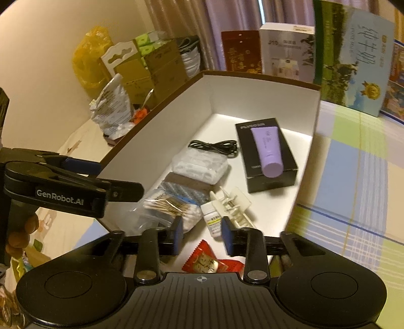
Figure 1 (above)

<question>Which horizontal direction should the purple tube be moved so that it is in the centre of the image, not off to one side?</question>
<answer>left</answer>
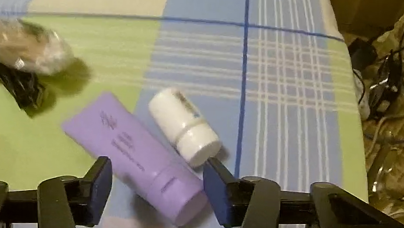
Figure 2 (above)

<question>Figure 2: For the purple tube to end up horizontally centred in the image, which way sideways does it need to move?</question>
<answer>right</answer>
